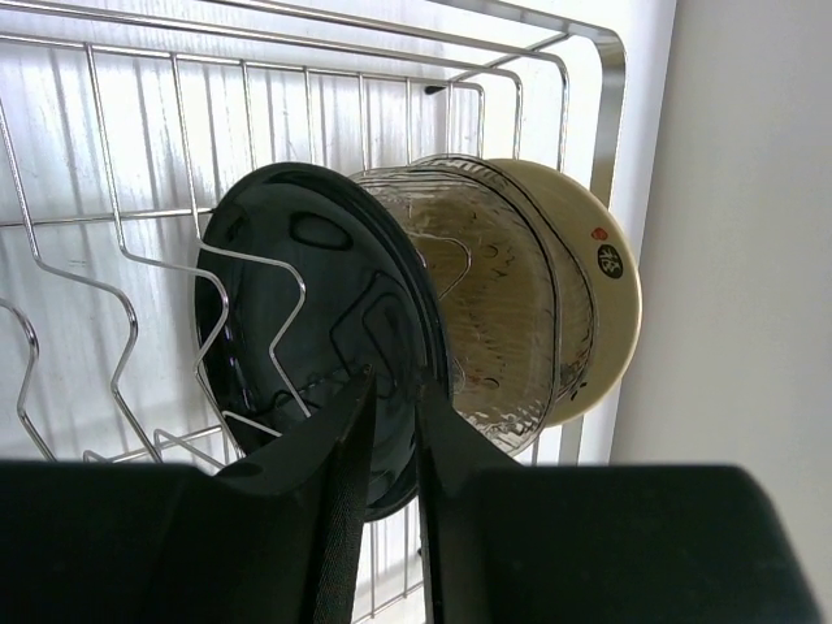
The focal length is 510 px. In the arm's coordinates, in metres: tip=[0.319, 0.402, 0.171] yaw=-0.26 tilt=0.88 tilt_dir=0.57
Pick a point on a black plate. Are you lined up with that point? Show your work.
Black plate: at (295, 213)
Where the gripper would land if lowered vertically: (300, 328)
Offset right in the image: about -0.001 m
Offset up in the image: about 0.043 m
Image right, in the arm's axes = (cos(yaw), sin(yaw)) = (cos(-0.26), sin(-0.26)) = (0.966, -0.257)
Image up, in the arm's axes = (-sin(yaw), cos(yaw)) = (0.257, 0.966)
Move = offset right * image right + offset up * image up = -0.001 * (0.966, -0.257) + 0.043 * (0.257, 0.966) = (0.010, 0.042) m
New position = tip + move = (0.319, 0.402) + (0.010, 0.042) = (0.329, 0.444) m
Distance to move = sqrt(0.010^2 + 0.042^2) = 0.043 m
Lined up (within 0.02 m)? 0.043 >= 0.02, so no
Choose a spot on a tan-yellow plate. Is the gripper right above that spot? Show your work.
Tan-yellow plate: at (579, 217)
Where the gripper would land if lowered vertically: (300, 328)
Offset right in the image: about 0.139 m
Offset up in the image: about 0.037 m
Image right, in the arm's axes = (cos(yaw), sin(yaw)) = (cos(-0.26), sin(-0.26)) = (0.966, -0.257)
Image up, in the arm's axes = (-sin(yaw), cos(yaw)) = (0.257, 0.966)
Move = offset right * image right + offset up * image up = 0.139 * (0.966, -0.257) + 0.037 * (0.257, 0.966) = (0.144, 0.000) m
New position = tip + move = (0.319, 0.402) + (0.144, 0.000) = (0.463, 0.402) m
Distance to move = sqrt(0.144^2 + 0.000^2) = 0.144 m
Lined up (within 0.02 m)? 0.144 >= 0.02, so no
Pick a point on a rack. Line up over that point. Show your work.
Rack: at (232, 91)
Where the gripper would land if lowered vertically: (300, 328)
Offset right in the image: about 0.016 m (measured parallel to the ground, though from here the point appears left of the landing spot)
Offset up in the image: about 0.094 m
Image right, in the arm's axes = (cos(yaw), sin(yaw)) = (cos(-0.26), sin(-0.26)) = (0.966, -0.257)
Image up, in the arm's axes = (-sin(yaw), cos(yaw)) = (0.257, 0.966)
Move = offset right * image right + offset up * image up = 0.016 * (0.966, -0.257) + 0.094 * (0.257, 0.966) = (0.040, 0.087) m
New position = tip + move = (0.319, 0.402) + (0.040, 0.087) = (0.359, 0.489) m
Distance to move = sqrt(0.040^2 + 0.087^2) = 0.096 m
Lined up before the move (within 0.02 m)? 0.096 >= 0.02, so no
